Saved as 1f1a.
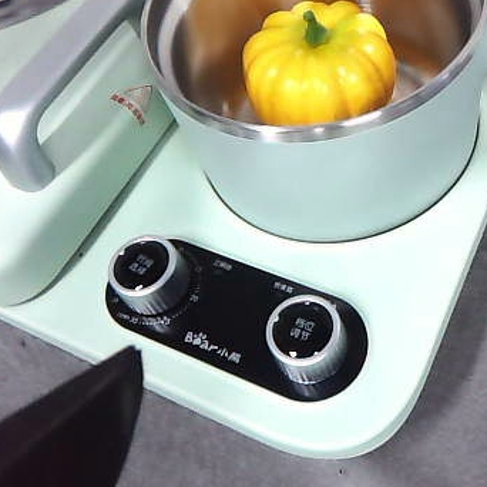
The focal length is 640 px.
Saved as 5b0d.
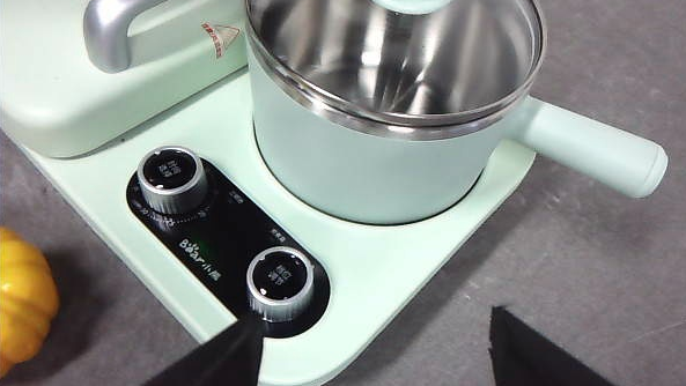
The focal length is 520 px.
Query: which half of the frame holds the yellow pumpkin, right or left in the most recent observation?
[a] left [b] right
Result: [a]
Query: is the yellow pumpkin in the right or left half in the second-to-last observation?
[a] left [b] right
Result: [b]
